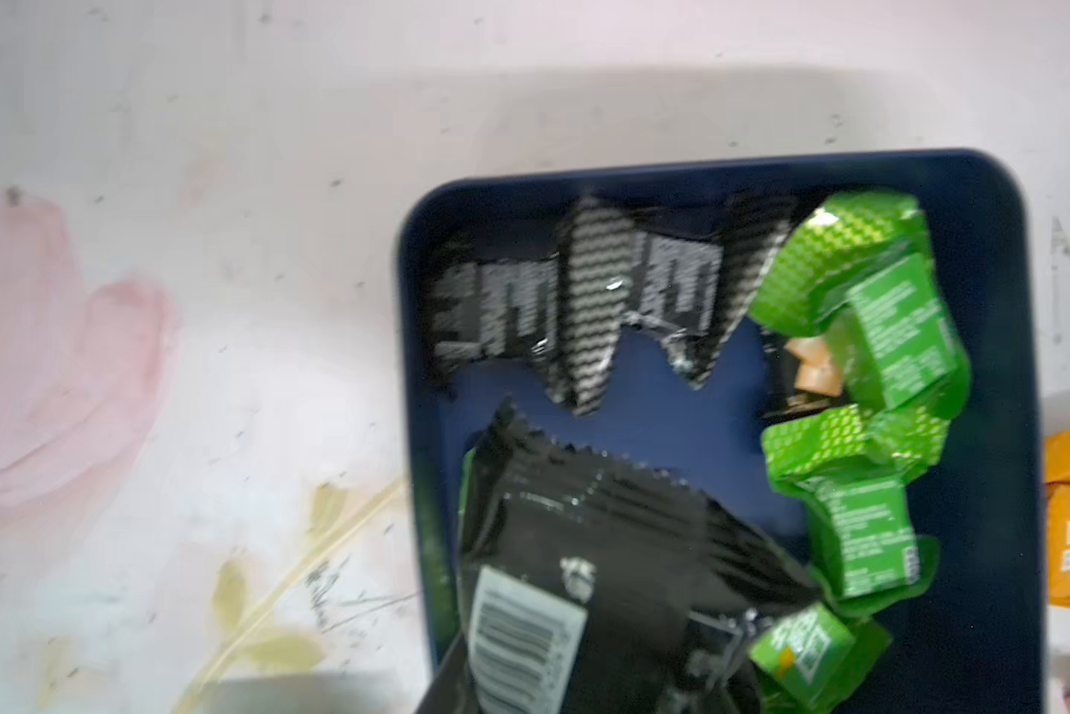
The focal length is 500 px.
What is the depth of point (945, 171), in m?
0.16
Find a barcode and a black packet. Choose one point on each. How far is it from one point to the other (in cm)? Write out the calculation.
Barcode: at (526, 625), depth ≈ 6.8 cm
Black packet: at (619, 588), depth ≈ 6.4 cm
Gap across the image ≈ 1.4 cm
Depth gap = 6.8 - 6.4 = 0.4 cm
Total distance = √(gap across the image² + depth gap²) = √(1.4² + 0.4²) = 1.5 cm
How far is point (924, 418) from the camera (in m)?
0.18
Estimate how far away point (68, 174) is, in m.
0.17
